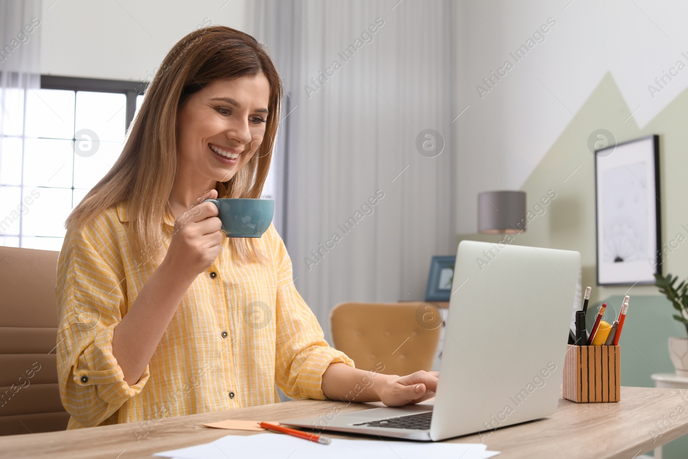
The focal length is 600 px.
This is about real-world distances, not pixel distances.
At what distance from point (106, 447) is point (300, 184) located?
4067 mm

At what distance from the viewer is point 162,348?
1152 mm

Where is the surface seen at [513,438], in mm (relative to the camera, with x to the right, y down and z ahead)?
(207, 254, 729)

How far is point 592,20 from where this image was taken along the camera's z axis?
3752 millimetres

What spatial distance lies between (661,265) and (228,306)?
9.09 ft

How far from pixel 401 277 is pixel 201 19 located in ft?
8.39

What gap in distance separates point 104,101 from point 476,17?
304 centimetres

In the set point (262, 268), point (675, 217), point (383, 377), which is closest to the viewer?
point (383, 377)

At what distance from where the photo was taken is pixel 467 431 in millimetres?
727

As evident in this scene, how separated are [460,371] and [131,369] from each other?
0.61 meters

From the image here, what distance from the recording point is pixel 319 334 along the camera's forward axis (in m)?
1.39

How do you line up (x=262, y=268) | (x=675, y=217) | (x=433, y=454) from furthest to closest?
(x=675, y=217) → (x=262, y=268) → (x=433, y=454)

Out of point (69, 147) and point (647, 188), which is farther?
point (69, 147)

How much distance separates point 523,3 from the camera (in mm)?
4398

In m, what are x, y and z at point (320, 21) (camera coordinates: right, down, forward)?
(-0.18, -1.67, 4.80)

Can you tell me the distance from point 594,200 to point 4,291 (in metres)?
3.33

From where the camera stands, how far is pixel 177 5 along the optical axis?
4.56 meters

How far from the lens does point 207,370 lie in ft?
3.87

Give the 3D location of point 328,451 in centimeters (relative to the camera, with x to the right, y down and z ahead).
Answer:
(-2, 24, 64)

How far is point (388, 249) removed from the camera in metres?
4.82

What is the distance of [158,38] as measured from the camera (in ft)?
14.9

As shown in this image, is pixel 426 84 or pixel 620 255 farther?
pixel 426 84

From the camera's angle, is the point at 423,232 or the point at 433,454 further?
the point at 423,232
